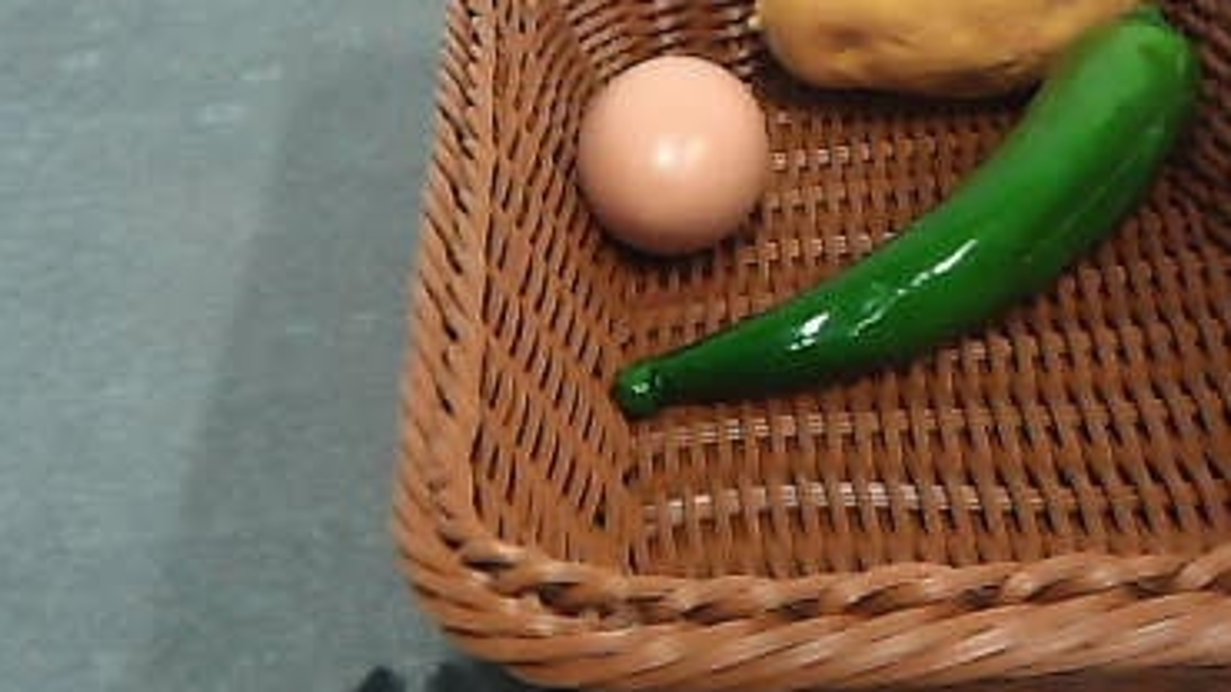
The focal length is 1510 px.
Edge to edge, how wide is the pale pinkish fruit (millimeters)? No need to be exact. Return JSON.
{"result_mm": 40}

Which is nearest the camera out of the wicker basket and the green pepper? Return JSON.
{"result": "wicker basket"}

